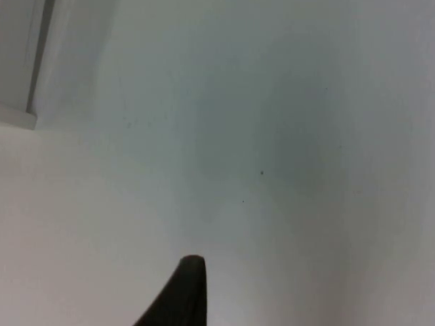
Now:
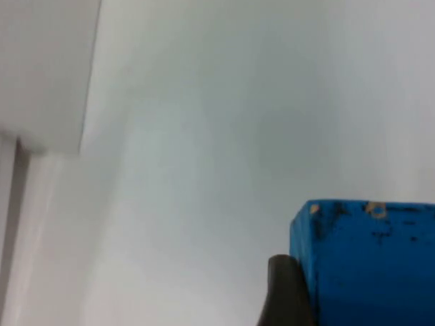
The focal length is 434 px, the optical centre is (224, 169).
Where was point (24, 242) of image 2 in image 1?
[55, 24]
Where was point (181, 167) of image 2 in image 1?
out of view
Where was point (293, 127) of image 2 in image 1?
out of view
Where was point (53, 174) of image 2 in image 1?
out of view
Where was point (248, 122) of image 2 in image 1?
out of view
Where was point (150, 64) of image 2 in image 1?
out of view
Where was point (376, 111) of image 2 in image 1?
out of view
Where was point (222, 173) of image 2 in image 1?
out of view
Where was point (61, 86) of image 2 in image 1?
out of view
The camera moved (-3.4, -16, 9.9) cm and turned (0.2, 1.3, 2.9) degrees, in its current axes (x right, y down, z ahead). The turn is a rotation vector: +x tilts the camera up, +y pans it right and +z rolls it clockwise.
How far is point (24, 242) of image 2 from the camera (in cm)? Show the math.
Same point in image 1: (55, 24)
Lens distortion: small
With the camera's turn undone = (55, 24) rotated by (-0.2, -1.3, -2.9) degrees = (37, 33)
Parallax in y = 33 - 242 = -209 px
Pixels from centre = 33 - 169 = -136 px
Depth = (focal length * move down - pixels from centre * move ahead) / parallax = (434 * (-16) - (-136) * 9.9) / (-209) = (-6944 - (-1346.4)) / (-209) = -5597.6 / (-209) = 26.8 cm
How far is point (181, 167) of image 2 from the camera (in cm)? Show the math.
Same point in image 1: out of view, so can't triangulate
Estimated depth ≈ 27.7 cm
